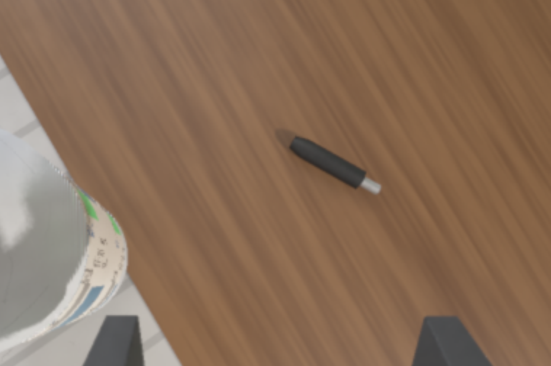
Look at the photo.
how far in front of the tool tip is the plug at pixel (332, 164), along the approach
I need it in inches. Just the number. Answer: 6.1
How much lateral travel brings the tool tip in line with the plug at pixel (332, 164) in inches? Answer: right by 1.6
Lateral offset direction of the spot at pixel (465, 244) relative to the TCP: left or right? Answer: right
How far forward is the spot at pixel (278, 77), measured from the fingertips along where the gripper points in inches? Just the number. Answer: 7.5
Sideways adjustment for the spot at pixel (278, 77) in inches? Answer: right by 0.6
